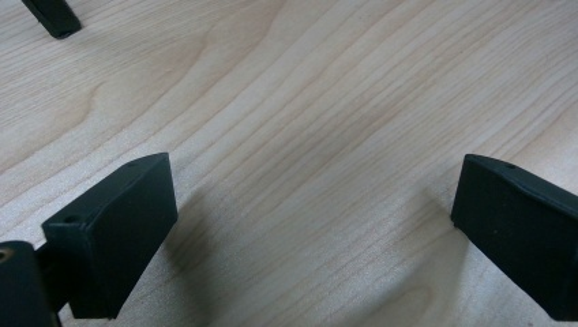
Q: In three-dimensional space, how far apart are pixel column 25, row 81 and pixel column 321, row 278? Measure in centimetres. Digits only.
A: 18.1
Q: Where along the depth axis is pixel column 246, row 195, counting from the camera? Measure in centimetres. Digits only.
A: 13.8
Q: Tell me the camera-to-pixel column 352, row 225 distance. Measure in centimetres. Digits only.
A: 13.8
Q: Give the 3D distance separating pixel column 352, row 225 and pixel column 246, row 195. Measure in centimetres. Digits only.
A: 5.2
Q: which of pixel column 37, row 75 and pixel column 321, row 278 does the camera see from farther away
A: pixel column 37, row 75
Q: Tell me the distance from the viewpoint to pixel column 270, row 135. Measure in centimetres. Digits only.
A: 14.8
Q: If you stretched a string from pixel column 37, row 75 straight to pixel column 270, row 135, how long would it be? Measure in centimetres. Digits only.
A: 12.8
